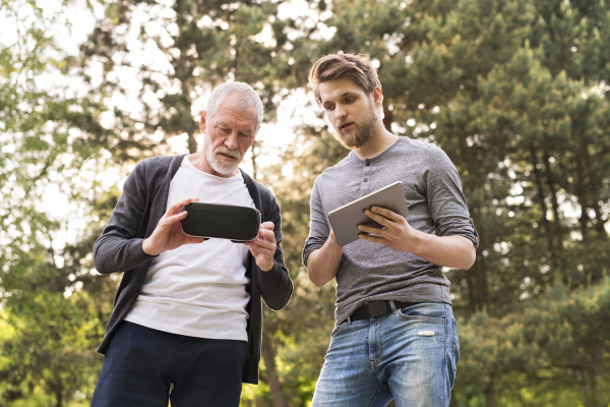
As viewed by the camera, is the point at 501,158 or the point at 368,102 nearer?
the point at 368,102

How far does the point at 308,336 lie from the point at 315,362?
0.60 metres

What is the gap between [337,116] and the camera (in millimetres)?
2166

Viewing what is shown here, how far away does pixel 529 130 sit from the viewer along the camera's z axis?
8859mm

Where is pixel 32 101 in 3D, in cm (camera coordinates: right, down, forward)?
(-503, -188, 911)

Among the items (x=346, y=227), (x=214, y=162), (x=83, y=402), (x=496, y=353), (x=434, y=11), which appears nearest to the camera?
(x=346, y=227)

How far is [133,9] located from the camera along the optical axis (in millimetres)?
11242

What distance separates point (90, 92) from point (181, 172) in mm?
9778

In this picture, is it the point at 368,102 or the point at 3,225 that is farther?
the point at 3,225

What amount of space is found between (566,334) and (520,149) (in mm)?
4990

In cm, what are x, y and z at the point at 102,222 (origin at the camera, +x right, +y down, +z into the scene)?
(-428, 40, 1044)

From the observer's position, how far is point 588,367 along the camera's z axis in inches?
369

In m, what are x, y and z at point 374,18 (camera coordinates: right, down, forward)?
(1.29, -3.42, 9.18)

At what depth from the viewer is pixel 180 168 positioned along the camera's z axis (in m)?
2.21

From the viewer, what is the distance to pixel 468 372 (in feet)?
25.2

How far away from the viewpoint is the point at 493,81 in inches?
340

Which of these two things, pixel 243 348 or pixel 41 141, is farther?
pixel 41 141

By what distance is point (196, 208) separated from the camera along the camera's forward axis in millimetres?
1760

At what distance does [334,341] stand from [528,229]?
11.3 m

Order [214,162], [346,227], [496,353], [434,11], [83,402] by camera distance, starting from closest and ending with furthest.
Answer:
[346,227]
[214,162]
[496,353]
[434,11]
[83,402]

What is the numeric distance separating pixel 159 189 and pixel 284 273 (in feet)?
2.12

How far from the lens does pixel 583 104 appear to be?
895cm

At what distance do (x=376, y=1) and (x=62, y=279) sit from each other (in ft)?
28.4
